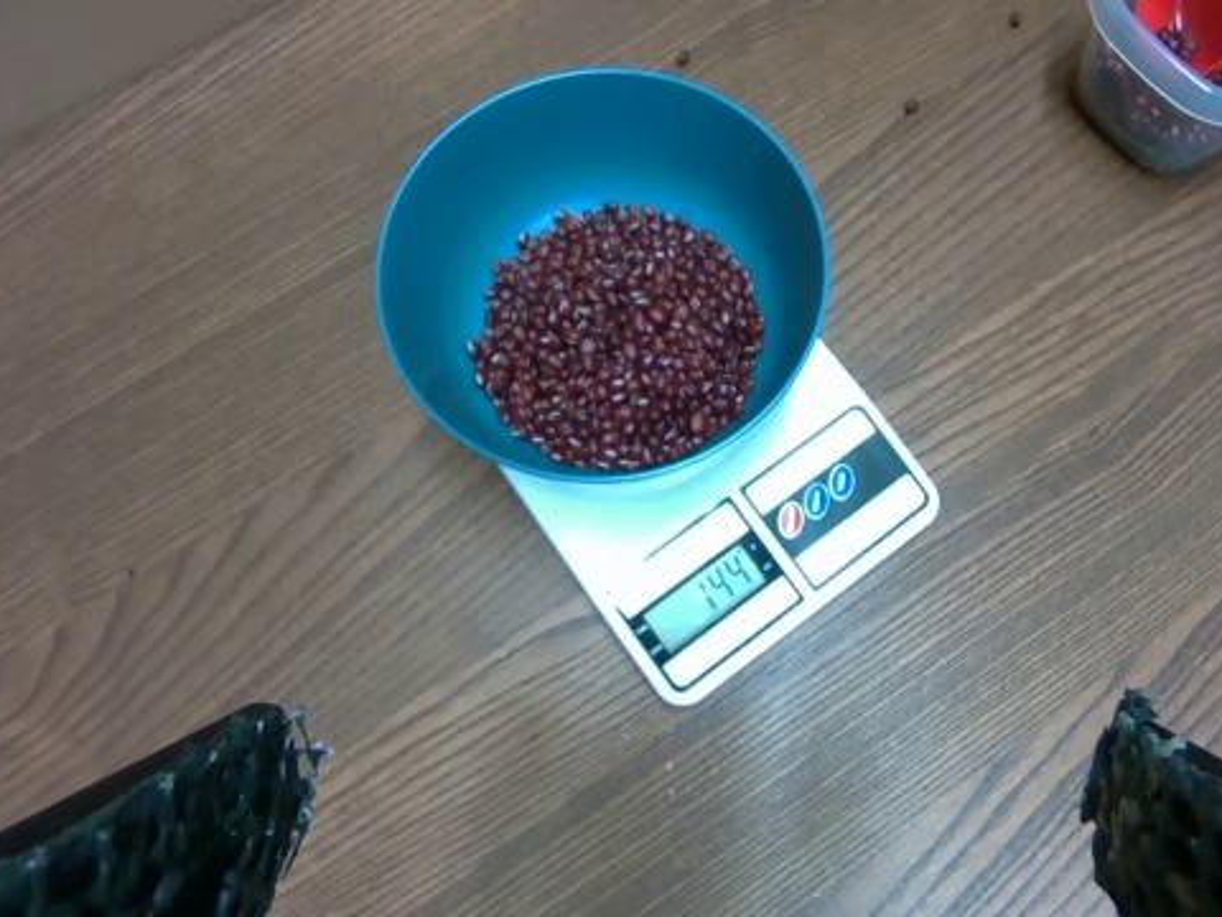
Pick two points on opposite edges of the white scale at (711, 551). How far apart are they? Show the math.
Actual size ≈ 15.0 cm
Edge pixels: (590, 595), (863, 395)
Size in pixels = √((863 - 590)² + (595 - 395)²) = 338 px
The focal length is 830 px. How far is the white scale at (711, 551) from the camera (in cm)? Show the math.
Depth = focal length × actual size / size in pixels = 830 × 15.0 / 338 = 36.8 cm
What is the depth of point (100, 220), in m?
0.421
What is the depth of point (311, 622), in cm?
36.8
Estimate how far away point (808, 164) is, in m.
0.431
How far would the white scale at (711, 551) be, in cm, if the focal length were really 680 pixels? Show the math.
Depth = focal length × actual size / size in pixels = 680 × 15.0 / 338 = 30.2 cm
